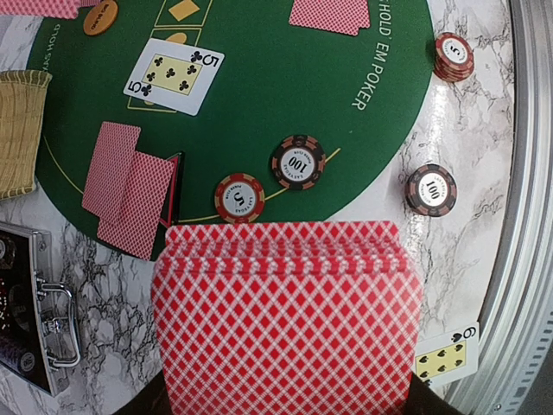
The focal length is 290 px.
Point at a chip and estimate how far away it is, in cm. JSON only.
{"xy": [298, 162], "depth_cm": 22.4}
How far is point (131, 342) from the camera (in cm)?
25.2
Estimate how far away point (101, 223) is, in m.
0.236
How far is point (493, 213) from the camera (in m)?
0.221
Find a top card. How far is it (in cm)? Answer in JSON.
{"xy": [174, 73], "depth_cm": 23.5}
